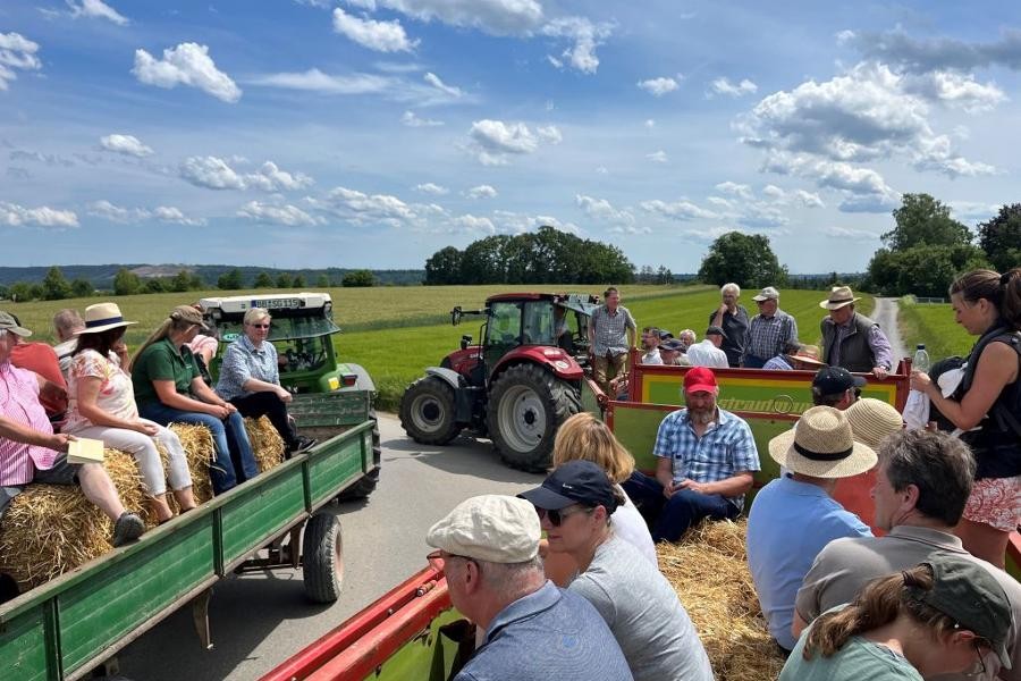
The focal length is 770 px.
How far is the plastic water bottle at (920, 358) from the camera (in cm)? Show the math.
Opposite edges: (923, 343), (920, 372)
Physical size ≈ 18.7 cm
Apparent size = sqrt((923 - 920)^2 + (372 - 343)^2) = 29 px
Depth = focal length * physical size / apparent size = 770 * 18.7 / 29 = 496.5 cm
